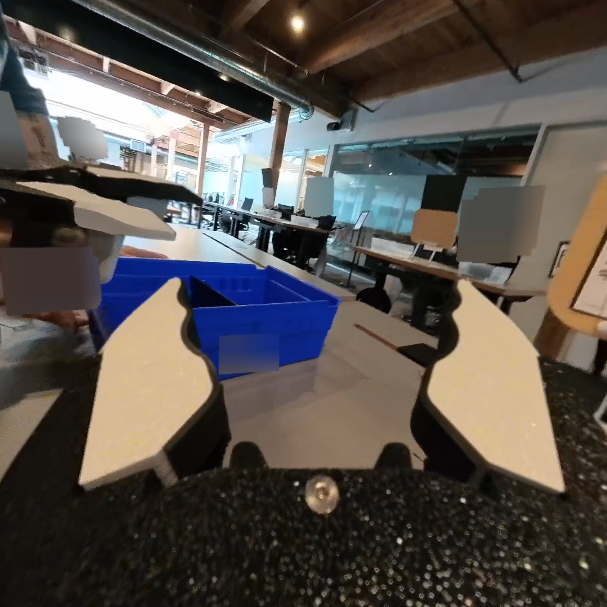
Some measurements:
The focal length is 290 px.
Question: What is the depth value of the spot at pixel [429, 7]? I need it in cm. Leave out the unit.
Answer: 271.0

Question: How much distance separates the camera from the spot at pixel [33, 347]? I need it in cm. Leave out the unit.
Answer: 36.1

Question: From the camera's viewpoint, is the spot at pixel [400, 228] closer in than the spot at pixel [78, 193]? Write 1 for yes and 0 for no.
Answer: 0

Question: As seen in the photo, which lies farther from the camera: the spot at pixel [193, 298] or the spot at pixel [262, 253]?
Answer: spot at pixel [262, 253]

